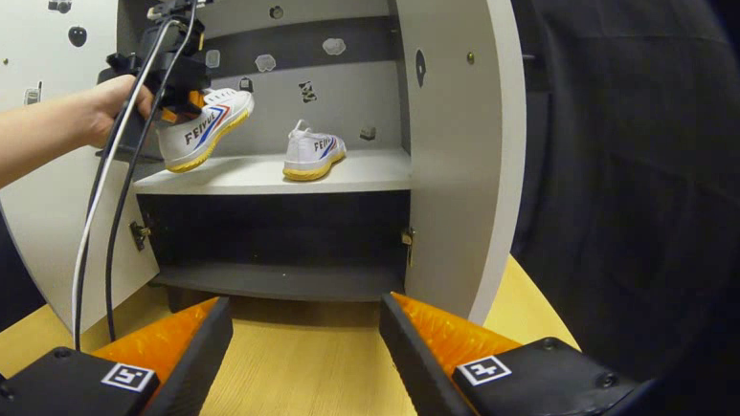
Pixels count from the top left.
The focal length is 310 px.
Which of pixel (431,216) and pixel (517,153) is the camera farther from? pixel (431,216)
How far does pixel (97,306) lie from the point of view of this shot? about 309 mm
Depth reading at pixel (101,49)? about 270 mm
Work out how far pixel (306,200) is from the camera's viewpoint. about 701 mm
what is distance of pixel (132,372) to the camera about 60 mm
